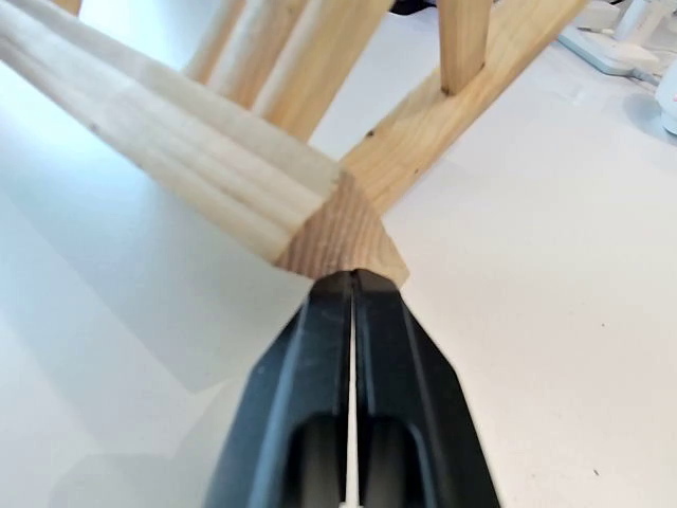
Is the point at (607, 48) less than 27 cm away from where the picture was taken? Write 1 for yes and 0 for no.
0
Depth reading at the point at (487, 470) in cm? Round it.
roughly 5 cm
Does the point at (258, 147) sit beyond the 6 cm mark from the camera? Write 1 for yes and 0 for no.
1
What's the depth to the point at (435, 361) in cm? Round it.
roughly 7 cm
